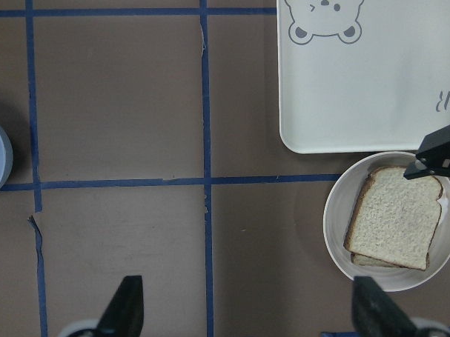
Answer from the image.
> As seen from the camera, a string stretched from the bread at (396,211) to the gripper would run in which direction, left or right?
Left
> Should the operator aim the camera further right or left to frame the bread at (396,211) in the middle?
Right
> Would a gripper starting at the right edge of the image have less or more risk of hitting the plate at (393,278) than one at the left edge?
More
